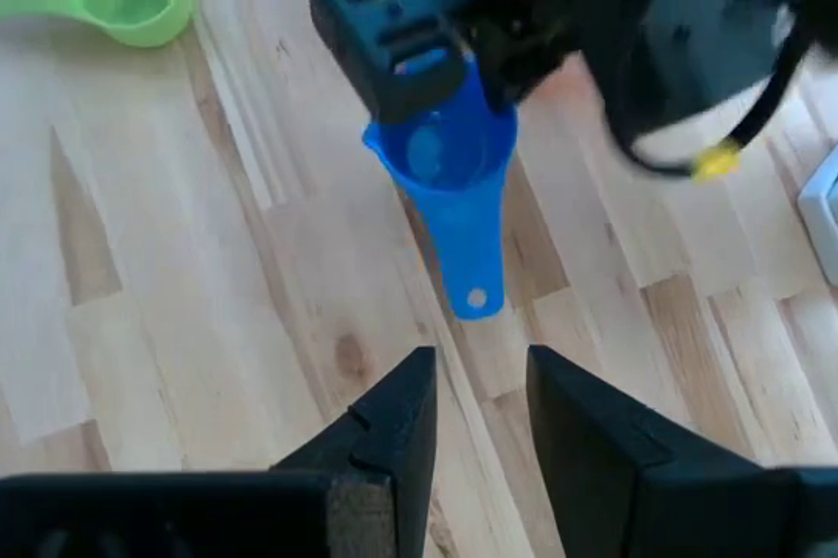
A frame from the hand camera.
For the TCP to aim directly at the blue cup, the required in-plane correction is 9 millimeters to the left and 31 millimeters up.
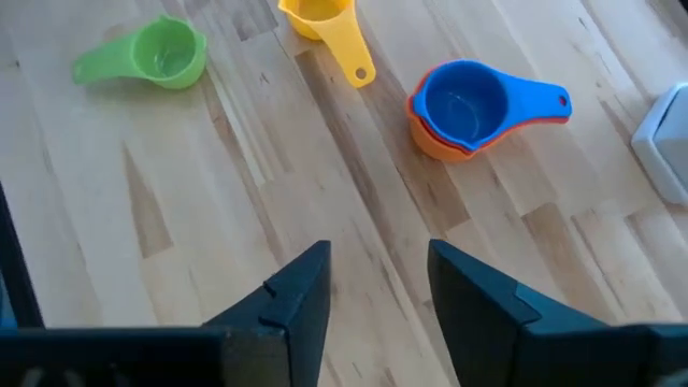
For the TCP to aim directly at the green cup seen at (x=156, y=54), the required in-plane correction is 208 millimeters to the left and 66 millimeters up.
